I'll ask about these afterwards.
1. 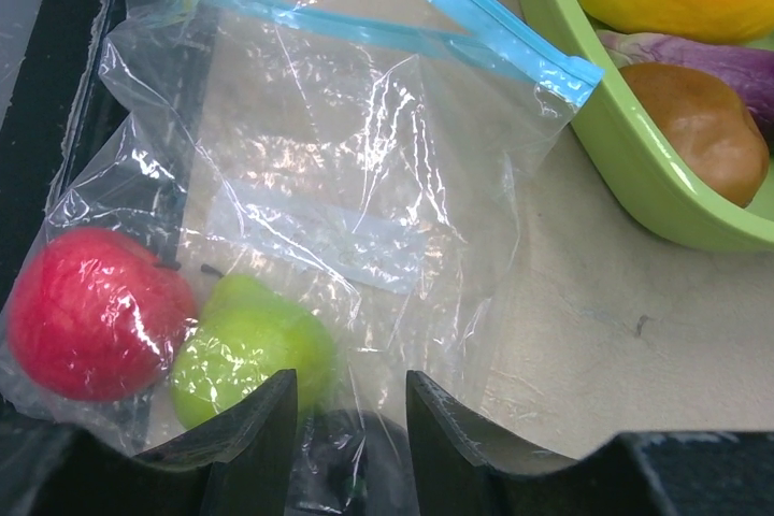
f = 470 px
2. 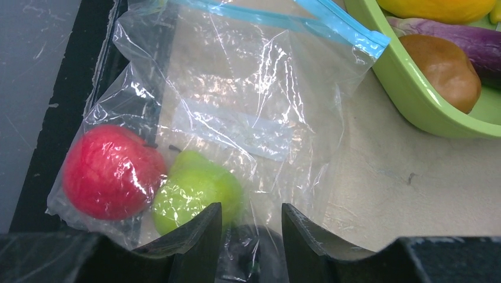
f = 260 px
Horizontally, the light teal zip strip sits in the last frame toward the right.
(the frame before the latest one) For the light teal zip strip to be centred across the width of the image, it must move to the left.
